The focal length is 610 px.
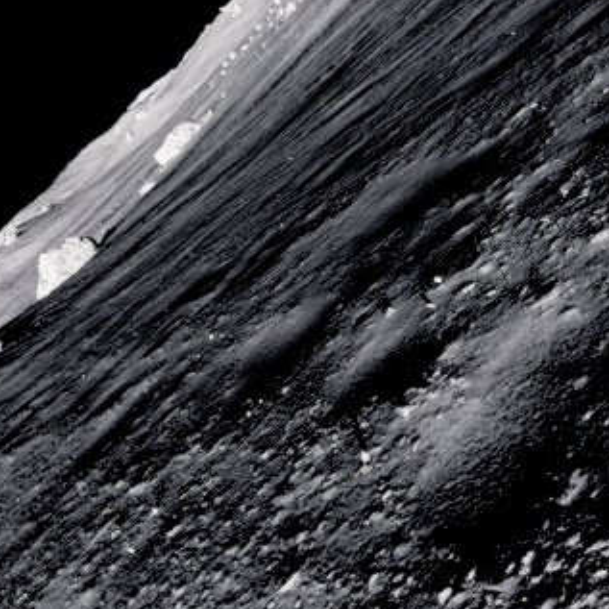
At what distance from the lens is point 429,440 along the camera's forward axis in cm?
256

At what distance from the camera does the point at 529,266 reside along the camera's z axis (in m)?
3.01

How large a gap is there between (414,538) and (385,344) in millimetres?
1249

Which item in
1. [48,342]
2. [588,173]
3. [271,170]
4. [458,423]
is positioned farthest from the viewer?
[48,342]

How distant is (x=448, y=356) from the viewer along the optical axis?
2899 millimetres

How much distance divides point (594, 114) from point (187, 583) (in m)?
3.38

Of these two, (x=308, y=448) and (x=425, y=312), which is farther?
(x=425, y=312)

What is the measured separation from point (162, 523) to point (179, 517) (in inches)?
6.0

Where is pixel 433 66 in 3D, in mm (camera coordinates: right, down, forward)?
(1898, -3608, 9104)

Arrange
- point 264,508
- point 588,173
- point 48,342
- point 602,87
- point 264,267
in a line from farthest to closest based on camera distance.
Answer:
point 48,342 > point 264,267 > point 602,87 > point 588,173 > point 264,508

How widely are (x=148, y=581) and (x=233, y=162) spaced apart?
1908 centimetres

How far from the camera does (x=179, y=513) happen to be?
3.45m

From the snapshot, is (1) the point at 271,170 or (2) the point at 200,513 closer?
(2) the point at 200,513

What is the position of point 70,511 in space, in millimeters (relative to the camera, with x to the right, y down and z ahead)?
(-1745, 1489, 4615)

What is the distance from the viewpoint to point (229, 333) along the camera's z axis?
5.37 metres

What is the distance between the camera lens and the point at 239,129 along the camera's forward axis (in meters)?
35.7

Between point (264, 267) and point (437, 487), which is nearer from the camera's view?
point (437, 487)

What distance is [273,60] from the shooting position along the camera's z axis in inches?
2441

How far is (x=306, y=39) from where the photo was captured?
53.5 meters

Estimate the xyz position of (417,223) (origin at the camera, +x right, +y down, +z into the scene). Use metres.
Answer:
(0.76, -0.59, 4.36)

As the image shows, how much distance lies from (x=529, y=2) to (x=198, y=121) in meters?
67.0

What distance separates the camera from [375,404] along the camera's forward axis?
300 centimetres

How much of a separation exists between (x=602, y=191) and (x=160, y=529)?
9.25 ft
